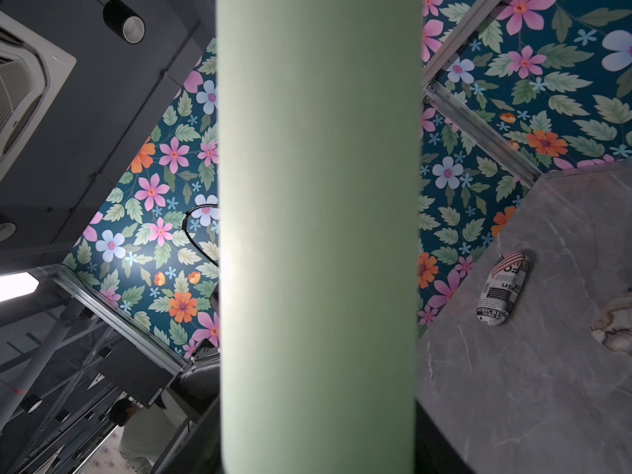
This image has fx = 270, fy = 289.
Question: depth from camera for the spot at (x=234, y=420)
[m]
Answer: 0.066

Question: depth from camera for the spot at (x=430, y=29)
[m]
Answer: 0.584

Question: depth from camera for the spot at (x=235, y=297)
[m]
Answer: 0.064

